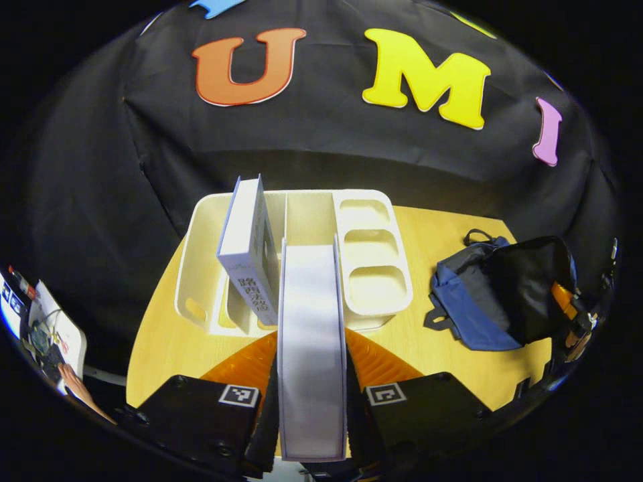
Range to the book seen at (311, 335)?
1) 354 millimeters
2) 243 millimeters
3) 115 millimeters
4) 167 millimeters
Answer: 3) 115 millimeters
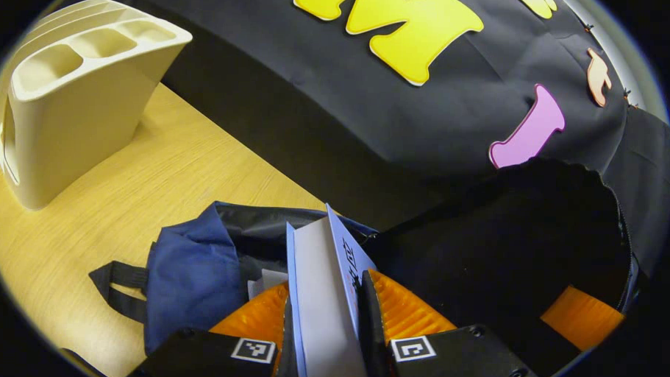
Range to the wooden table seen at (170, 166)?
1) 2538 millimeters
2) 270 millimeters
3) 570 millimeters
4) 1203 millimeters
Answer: 2) 270 millimeters
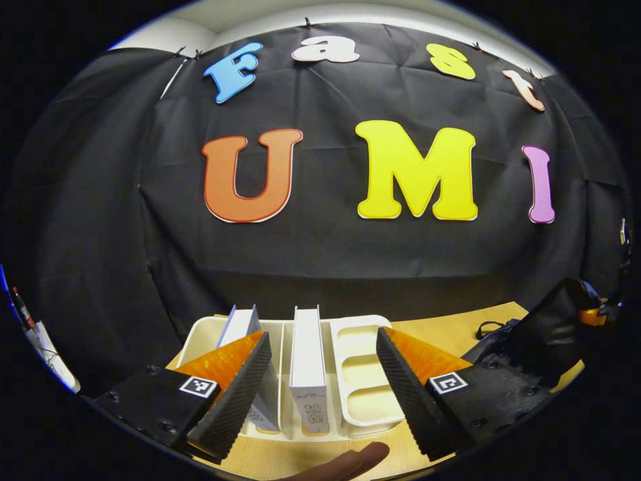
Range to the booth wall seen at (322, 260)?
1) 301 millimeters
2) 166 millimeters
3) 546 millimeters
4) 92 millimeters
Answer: 3) 546 millimeters
